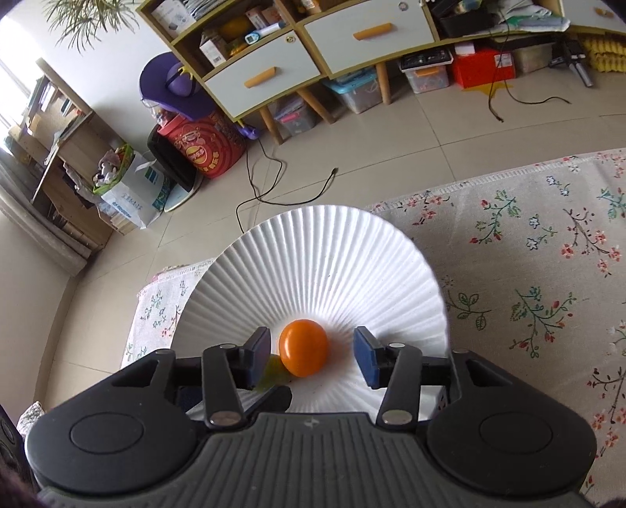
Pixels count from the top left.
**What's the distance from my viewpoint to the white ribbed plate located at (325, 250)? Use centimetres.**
20.6 cm.

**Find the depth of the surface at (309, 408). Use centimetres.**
16.9 cm.

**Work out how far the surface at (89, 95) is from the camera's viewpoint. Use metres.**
0.981 m.

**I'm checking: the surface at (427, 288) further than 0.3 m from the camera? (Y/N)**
N.

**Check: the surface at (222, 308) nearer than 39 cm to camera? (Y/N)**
Y.

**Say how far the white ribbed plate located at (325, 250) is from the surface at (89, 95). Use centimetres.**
165.2 cm.

